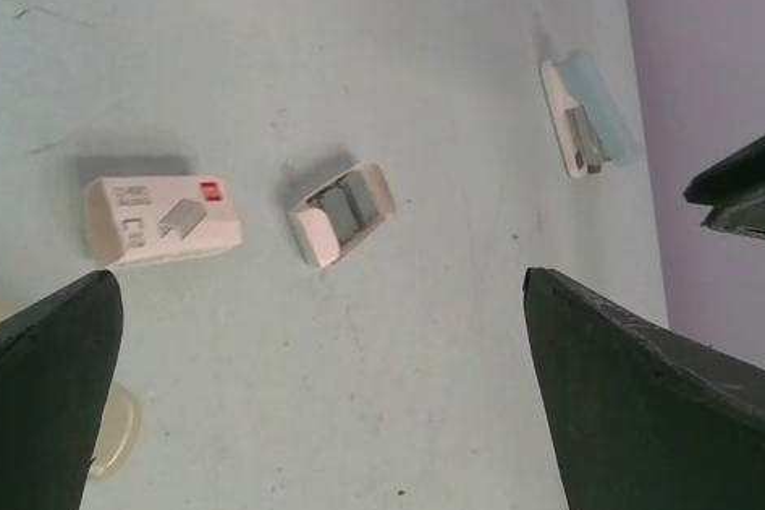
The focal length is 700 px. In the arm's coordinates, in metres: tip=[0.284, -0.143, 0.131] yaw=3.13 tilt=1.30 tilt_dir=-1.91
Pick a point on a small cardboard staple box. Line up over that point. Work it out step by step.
Small cardboard staple box: at (160, 217)
Spot straight below the gripper: (35, 320)
Error right in the picture ≈ 0.032 m
Error up in the picture ≈ 0.036 m
Picture right, in the arm's axes = (cos(yaw), sin(yaw)) = (cos(3.13), sin(3.13)) = (-1.000, 0.012)
Picture up, in the arm's axes = (-sin(yaw), cos(yaw)) = (-0.012, -1.000)
Move = error right · picture right + error up · picture up = 0.032 · (-1.000, 0.012) + 0.036 · (-0.012, -1.000) = (-0.032, -0.036) m
Target = tip + move = (0.284, -0.143) + (-0.032, -0.036) = (0.252, -0.179) m
Length of the move = √((-0.032)² + (-0.036)²) = 0.048 m
Already lined up (within 0.02 m)? 0.048 ≥ 0.02, so no
